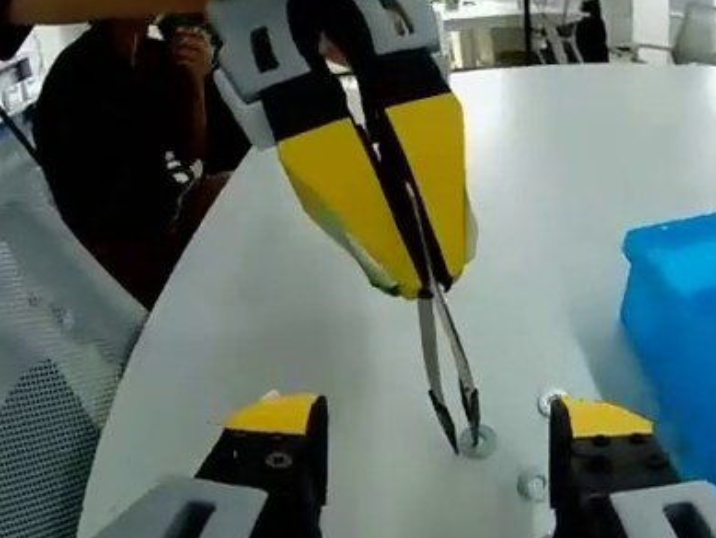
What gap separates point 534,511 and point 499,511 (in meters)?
0.014

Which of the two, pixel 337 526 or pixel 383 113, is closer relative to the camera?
pixel 383 113

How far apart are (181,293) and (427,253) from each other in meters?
0.251

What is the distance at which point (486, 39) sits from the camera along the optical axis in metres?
2.343

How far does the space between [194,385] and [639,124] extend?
1.622 feet

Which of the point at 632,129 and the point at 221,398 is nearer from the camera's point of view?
the point at 221,398

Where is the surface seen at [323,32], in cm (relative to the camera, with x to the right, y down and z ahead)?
(-1.8, -9.0, 13.0)

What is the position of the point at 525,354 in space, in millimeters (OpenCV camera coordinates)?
(80, 44, 175)

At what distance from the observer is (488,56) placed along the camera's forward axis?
95.18 inches

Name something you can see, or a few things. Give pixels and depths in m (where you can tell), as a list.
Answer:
- tweezers [431,345]
- washer [483,444]: 0.147 m

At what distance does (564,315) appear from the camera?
0.608 feet

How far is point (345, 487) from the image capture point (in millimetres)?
148

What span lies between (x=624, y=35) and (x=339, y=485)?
4709 millimetres

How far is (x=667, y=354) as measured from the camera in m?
0.122

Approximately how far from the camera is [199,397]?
202mm

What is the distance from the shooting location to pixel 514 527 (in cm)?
11.5

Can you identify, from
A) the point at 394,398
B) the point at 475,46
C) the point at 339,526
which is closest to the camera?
the point at 339,526

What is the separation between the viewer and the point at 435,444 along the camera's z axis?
0.153 metres
